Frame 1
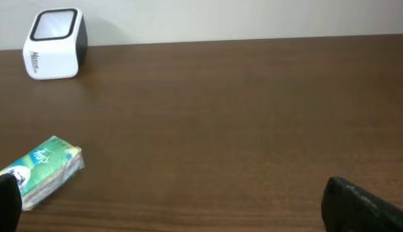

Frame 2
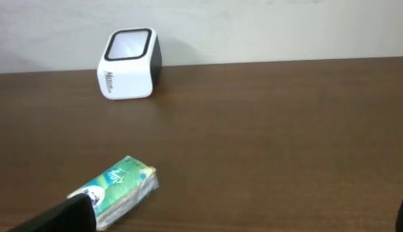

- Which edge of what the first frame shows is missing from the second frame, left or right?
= right
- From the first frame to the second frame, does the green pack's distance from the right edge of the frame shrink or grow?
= shrink
